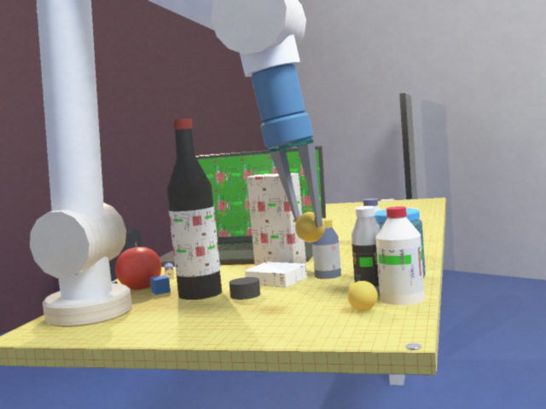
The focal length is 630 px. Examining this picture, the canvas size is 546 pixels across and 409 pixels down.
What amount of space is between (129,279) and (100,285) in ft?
0.454

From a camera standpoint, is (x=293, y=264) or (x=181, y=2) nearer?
(x=181, y=2)

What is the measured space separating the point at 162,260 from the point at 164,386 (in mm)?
1649

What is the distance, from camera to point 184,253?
1.052 metres

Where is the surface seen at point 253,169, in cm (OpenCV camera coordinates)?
(-4.7, -8.4, 153.8)

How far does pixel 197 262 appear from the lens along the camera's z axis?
105.1 cm

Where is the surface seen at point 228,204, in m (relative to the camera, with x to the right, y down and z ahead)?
(-0.110, 0.001, 1.554)

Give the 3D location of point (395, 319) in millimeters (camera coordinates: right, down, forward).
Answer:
(166, 157, 859)

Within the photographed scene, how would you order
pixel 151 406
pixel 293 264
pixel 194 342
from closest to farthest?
1. pixel 194 342
2. pixel 293 264
3. pixel 151 406

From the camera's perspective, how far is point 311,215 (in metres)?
0.894

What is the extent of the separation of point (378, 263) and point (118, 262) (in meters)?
0.482

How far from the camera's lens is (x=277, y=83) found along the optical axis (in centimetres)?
85.5

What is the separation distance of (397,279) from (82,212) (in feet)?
1.589

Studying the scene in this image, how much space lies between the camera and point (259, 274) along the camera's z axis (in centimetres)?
111.2

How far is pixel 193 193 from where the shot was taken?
1.039 meters

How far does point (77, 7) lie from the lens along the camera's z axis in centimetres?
93.6

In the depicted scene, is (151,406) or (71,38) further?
(151,406)

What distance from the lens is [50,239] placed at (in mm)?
960

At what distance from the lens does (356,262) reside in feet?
3.246

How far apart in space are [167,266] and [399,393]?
1.607 meters

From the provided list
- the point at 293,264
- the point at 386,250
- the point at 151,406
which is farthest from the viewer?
the point at 151,406

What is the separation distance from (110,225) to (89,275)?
8.6 cm
